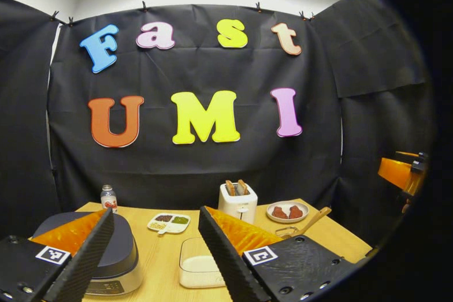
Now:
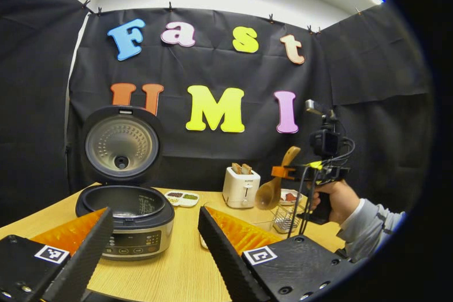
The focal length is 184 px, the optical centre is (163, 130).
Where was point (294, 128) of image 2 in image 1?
[297, 130]
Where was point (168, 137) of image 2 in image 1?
[154, 153]
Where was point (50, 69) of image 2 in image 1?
[24, 90]
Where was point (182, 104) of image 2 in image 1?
[166, 116]
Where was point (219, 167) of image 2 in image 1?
[212, 183]
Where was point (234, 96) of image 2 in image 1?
[225, 100]
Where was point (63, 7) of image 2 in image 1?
[30, 22]
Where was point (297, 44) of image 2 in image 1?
[291, 32]
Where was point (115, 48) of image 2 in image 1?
[89, 60]
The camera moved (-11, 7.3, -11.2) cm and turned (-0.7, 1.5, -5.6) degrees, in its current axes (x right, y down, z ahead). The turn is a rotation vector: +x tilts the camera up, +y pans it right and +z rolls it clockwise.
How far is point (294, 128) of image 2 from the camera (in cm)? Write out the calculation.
Match in image 1: (297, 130)
Lens distortion: too large to triangulate
Depth by eye: about 90.5 cm
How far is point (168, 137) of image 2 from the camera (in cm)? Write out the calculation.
Match in image 1: (154, 153)
Lens distortion: small
With the camera's turn undone = (154, 153) rotated by (0.7, -1.5, 5.6) degrees = (147, 150)
Shift in x = 147 - 168 = -21 px
Pixels from centre = 147 - 163 = -16 px
Depth = (focal length * move right - pixels from centre * move ahead) / shift = (184 * (-11) - (-16) * (-11.2)) / (-21) = (-2024 - 179.2) / (-21) = -2203.2 / (-21) = 104.9 cm
